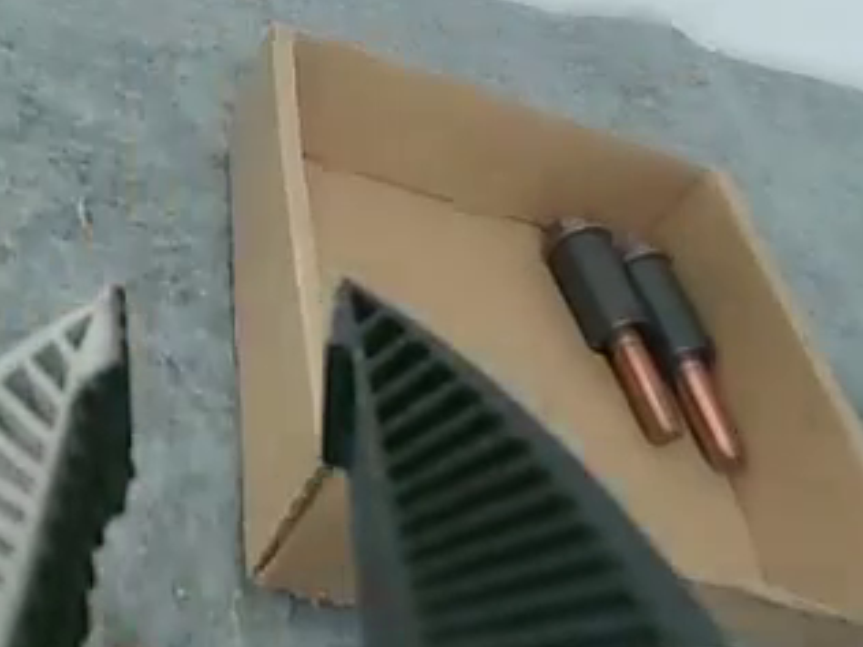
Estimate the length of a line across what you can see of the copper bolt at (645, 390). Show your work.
Physical span ~ 3.2 cm
Endpoints: (620, 334), (669, 441)
Span in pixels = sqrt((669 - 620)**2 + (441 - 334)**2) = 118 px
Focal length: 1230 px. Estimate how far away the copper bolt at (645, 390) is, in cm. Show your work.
Depth = focal length * physical span / span in pixels = 1230 * 3.2 / 118 = 33.4 cm
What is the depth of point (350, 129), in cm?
36.2
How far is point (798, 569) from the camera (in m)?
0.298
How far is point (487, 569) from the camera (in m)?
0.090
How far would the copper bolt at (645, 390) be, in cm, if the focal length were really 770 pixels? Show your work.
Depth = focal length * physical span / span in pixels = 770 * 3.2 / 118 = 20.9 cm
